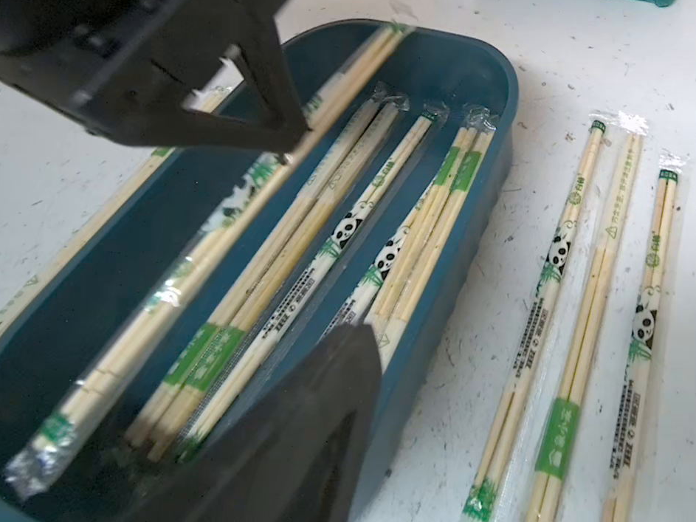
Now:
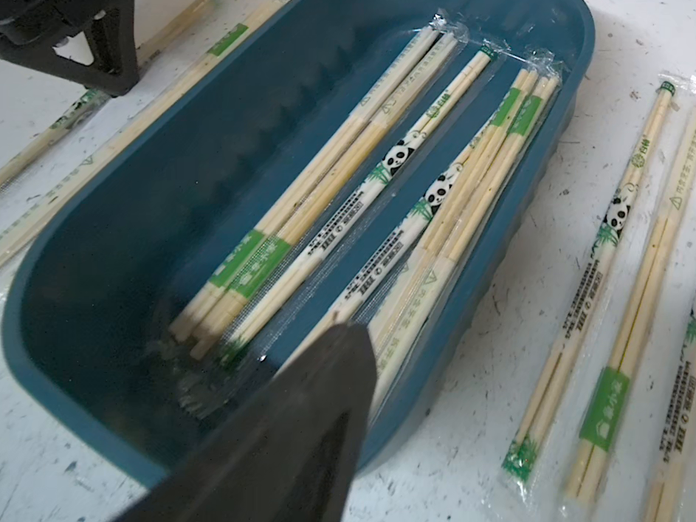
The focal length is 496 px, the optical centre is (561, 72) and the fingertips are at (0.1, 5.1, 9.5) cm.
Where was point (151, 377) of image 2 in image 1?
[106, 489]
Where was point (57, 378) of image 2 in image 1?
[12, 499]
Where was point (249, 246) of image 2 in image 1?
[202, 339]
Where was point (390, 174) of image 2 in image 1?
[339, 248]
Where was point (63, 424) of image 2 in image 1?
out of view
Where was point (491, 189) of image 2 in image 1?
[438, 246]
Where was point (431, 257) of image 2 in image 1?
[383, 321]
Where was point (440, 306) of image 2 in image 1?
[395, 367]
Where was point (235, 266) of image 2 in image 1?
[190, 361]
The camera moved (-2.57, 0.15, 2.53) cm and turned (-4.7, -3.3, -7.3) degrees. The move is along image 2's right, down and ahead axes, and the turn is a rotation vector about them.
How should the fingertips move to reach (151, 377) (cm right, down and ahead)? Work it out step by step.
Match in image 1: (106, 489)
Lens distortion: small, but non-square pixels can throw off triangulation
Estimated depth ≈ 21.5 cm
Right of the camera ≈ -17.8 cm
Down from the camera ≈ 12.4 cm
From the fingertips = (right, down, depth) - fingertips = (-17.8, 12.4, 21.5) - (0.1, 5.1, 9.5) = (-17.9, 7.3, 12.0) cm
Between the fingers? no
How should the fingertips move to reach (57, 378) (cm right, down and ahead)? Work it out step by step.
Match in image 1: (12, 499)
Lens distortion: small, but non-square pixels can throw off triangulation
Estimated depth ≈ 17.0 cm
Right of the camera ≈ -17.3 cm
Down from the camera ≈ 9.8 cm
From the fingertips = (right, down, depth) - fingertips = (-17.3, 9.8, 17.0) - (0.1, 5.1, 9.5) = (-17.4, 4.7, 7.5) cm
Between the fingers? no
